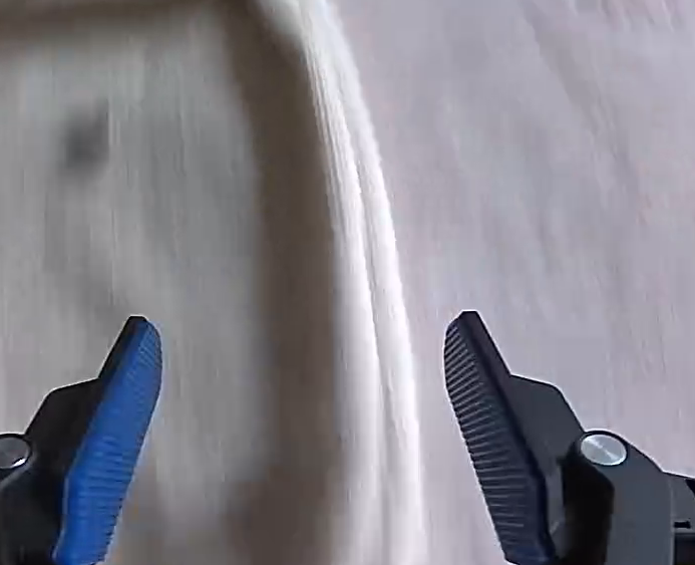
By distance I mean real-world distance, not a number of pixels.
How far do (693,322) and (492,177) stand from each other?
3.51 inches

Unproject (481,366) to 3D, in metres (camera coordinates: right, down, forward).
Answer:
(0.023, 0.015, 0.105)

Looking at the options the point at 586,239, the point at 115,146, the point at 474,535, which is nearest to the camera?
the point at 474,535

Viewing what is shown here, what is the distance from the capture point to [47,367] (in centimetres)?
20.2

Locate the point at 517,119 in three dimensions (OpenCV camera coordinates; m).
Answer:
(0.066, -0.061, 0.227)

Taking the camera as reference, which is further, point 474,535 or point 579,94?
point 579,94

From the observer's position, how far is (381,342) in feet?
0.63

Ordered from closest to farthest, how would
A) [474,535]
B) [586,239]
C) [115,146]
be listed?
[474,535] < [586,239] < [115,146]

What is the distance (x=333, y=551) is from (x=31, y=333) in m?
0.13

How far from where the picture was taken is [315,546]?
0.17 meters

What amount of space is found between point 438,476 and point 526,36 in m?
0.18

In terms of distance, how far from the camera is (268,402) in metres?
0.19

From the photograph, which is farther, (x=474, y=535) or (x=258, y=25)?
(x=258, y=25)

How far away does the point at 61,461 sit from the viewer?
0.250 ft

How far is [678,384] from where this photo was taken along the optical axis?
17.9 cm

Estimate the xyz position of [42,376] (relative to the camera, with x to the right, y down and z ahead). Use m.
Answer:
(-0.106, 0.037, 0.200)

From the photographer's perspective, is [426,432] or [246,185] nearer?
[426,432]

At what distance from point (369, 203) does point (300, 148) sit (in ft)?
0.11

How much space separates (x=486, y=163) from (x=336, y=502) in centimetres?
12.8

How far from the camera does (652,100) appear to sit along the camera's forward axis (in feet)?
0.73

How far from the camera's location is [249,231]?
218mm

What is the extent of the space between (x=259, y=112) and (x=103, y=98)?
0.253 ft

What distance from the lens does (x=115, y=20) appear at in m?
0.28
